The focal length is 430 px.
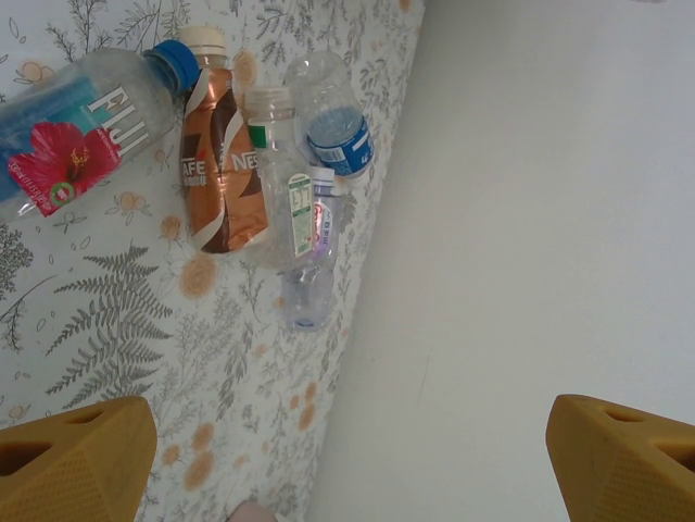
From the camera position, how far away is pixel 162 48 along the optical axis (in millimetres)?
275

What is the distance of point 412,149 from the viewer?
27.78 inches

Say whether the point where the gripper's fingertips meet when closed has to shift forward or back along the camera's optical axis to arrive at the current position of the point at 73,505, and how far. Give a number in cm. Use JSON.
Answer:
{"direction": "back", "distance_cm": 2.5}

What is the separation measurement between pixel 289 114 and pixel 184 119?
92 millimetres

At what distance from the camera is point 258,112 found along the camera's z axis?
36.1 cm

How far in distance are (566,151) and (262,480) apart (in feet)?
2.012

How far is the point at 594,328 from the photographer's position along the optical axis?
0.578 meters

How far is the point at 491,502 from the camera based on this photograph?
62.7 centimetres

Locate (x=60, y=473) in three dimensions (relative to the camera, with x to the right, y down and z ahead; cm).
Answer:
(-4.4, 3.3, 6.5)

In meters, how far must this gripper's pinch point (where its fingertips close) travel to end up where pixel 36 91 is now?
0.236

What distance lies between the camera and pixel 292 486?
63.8cm

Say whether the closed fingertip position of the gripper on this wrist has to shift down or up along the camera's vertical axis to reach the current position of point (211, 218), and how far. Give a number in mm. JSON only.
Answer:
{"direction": "up", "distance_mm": 66}

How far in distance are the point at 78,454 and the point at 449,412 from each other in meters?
0.656

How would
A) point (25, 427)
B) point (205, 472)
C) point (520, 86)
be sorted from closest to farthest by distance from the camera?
point (25, 427) → point (205, 472) → point (520, 86)

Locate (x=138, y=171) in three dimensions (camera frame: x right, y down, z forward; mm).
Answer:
(-154, -65, 312)

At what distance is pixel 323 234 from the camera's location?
452 millimetres

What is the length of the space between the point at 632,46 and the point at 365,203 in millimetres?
419

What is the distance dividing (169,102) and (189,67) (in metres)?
0.031

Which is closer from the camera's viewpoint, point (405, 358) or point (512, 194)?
point (512, 194)

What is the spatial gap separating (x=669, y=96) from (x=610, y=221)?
0.175 meters

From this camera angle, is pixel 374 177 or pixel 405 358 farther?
pixel 405 358

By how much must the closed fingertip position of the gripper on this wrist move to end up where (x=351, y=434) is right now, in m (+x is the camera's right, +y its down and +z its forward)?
(0.004, 0.264, 0.637)

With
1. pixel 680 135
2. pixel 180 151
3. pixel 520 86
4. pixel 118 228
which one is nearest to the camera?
pixel 118 228

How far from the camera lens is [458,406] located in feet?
2.148

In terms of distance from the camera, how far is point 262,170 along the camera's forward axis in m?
0.371

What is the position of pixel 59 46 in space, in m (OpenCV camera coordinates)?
(-0.171, -0.126, 0.251)
